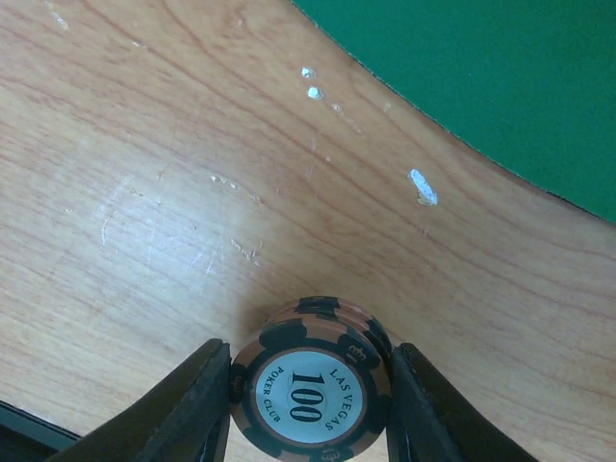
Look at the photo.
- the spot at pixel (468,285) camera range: 9.8 centimetres.
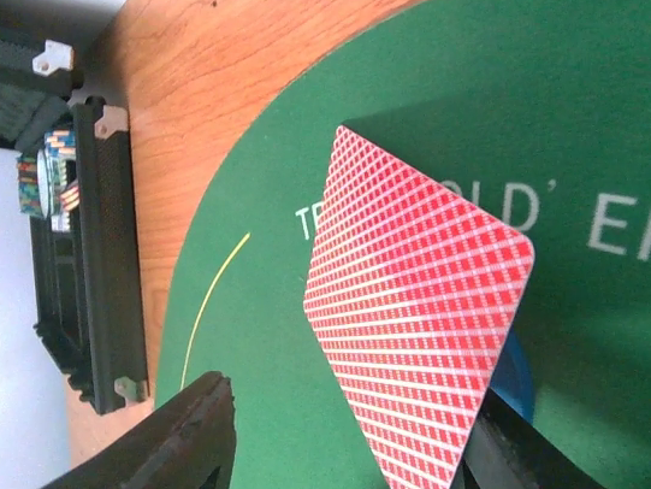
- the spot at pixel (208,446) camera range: 8.1 centimetres.
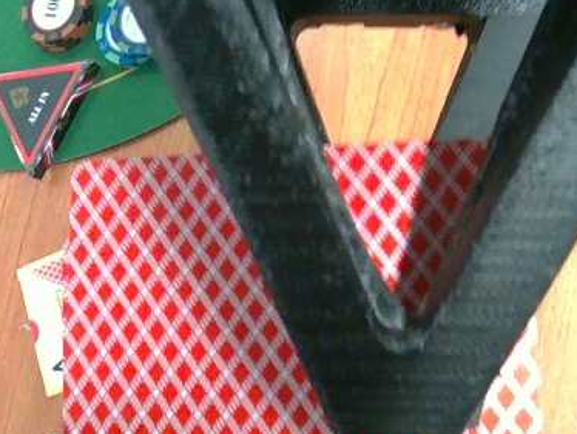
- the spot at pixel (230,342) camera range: 7.8 centimetres.
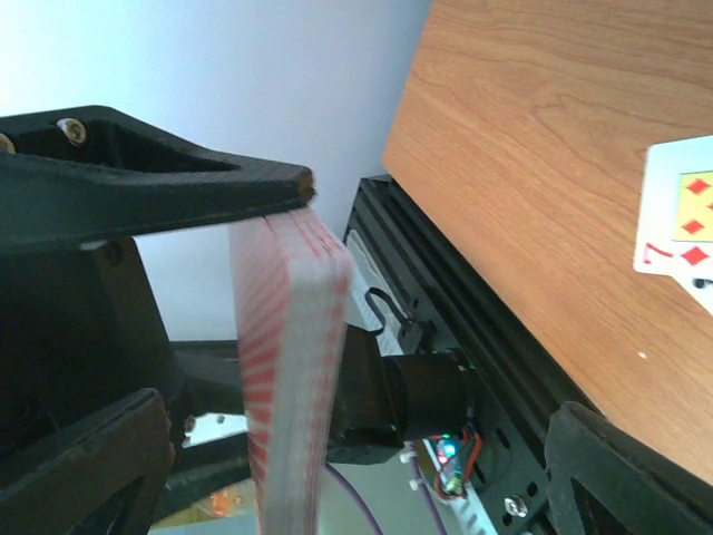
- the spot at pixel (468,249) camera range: 34.4 centimetres.
